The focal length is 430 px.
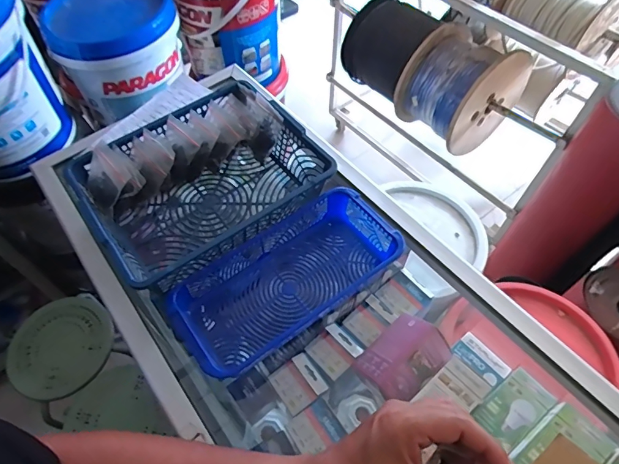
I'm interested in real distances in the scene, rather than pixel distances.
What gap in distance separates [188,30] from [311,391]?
0.954 meters

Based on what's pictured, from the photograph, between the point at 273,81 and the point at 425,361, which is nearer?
the point at 425,361

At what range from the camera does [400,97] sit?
4.725 feet

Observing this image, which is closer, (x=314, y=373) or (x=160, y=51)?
(x=314, y=373)

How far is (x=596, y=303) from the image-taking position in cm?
112.4

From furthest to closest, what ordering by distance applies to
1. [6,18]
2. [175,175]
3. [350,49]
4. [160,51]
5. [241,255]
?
[350,49], [160,51], [6,18], [175,175], [241,255]

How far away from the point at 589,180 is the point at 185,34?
3.813 ft

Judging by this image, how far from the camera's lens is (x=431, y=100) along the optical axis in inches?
53.97

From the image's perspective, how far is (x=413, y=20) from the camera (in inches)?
60.10

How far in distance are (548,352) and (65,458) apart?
51.8 cm

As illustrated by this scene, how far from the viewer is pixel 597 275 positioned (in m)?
1.175

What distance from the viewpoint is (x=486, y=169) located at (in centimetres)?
192.9

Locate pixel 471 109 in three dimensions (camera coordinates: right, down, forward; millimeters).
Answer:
(470, -358, 1291)

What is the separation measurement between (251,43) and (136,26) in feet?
1.007

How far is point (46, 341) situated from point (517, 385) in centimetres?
117.5

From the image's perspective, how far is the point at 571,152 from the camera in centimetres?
121.9

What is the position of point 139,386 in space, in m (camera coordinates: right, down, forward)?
(-0.446, 0.405, 1.079)

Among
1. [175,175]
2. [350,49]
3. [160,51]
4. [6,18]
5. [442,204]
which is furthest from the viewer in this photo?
[350,49]

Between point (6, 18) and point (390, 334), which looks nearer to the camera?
point (390, 334)

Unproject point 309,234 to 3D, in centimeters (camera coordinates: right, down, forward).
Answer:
(-0.1, 0.3, 56.9)

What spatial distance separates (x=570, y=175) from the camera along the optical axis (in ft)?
4.149

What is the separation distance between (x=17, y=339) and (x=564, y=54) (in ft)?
5.518

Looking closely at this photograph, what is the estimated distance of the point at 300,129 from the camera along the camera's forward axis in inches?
22.15
